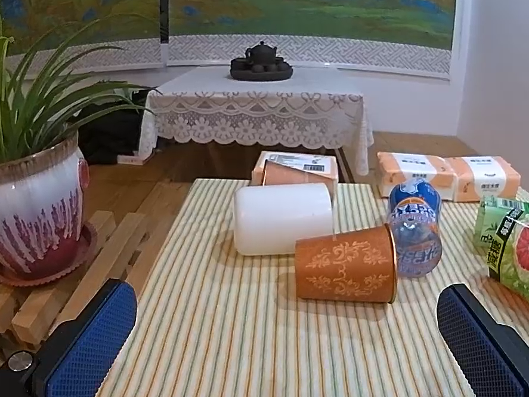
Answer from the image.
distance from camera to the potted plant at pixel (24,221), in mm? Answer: 286 mm
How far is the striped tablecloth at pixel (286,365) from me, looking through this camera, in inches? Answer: 10.1 in
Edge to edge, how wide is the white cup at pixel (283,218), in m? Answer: 0.095 m
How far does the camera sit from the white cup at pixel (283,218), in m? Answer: 0.355 m
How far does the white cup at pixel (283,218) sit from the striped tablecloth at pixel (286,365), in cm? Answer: 14.2 cm
